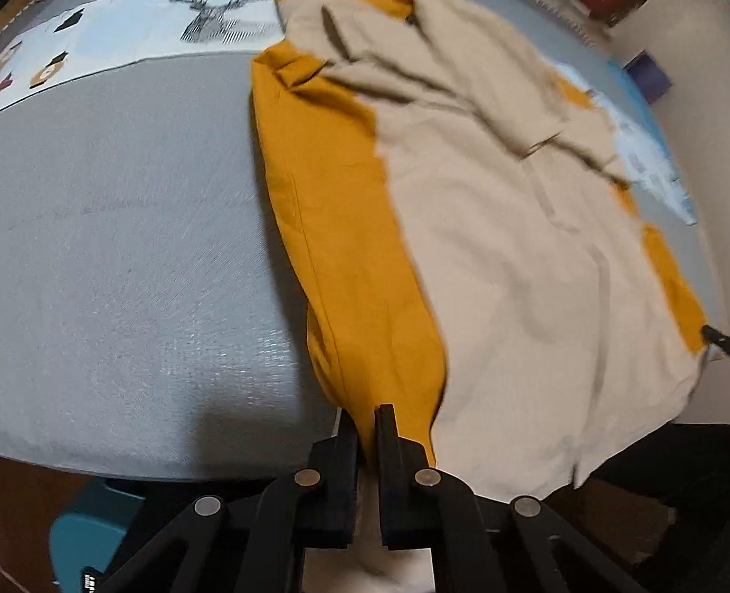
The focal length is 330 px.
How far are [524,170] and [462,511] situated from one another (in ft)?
1.08

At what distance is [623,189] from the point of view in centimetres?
39.5

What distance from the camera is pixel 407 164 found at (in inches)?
9.57

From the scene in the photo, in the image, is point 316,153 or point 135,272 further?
point 316,153

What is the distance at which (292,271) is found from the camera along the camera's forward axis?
0.656 ft

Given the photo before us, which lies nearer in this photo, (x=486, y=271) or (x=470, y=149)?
(x=486, y=271)

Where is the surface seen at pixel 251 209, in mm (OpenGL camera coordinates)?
(-75, 59, -203)

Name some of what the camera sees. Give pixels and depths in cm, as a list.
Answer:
- grey bed (107, 265): 16.3 cm

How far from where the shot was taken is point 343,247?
0.609ft

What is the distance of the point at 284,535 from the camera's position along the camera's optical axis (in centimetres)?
5.3

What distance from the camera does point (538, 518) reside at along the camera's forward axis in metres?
0.06

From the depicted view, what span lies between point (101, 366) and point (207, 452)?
8.6cm

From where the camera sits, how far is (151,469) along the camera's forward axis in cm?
14.2

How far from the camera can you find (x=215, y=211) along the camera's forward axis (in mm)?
195

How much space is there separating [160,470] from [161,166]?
8.09 inches

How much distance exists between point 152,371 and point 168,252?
0.243ft

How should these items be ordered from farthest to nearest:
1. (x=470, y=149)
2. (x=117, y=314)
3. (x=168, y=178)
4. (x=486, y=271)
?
(x=470, y=149) → (x=486, y=271) → (x=168, y=178) → (x=117, y=314)

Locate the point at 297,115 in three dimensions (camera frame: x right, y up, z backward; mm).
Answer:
(-52, 141, -220)
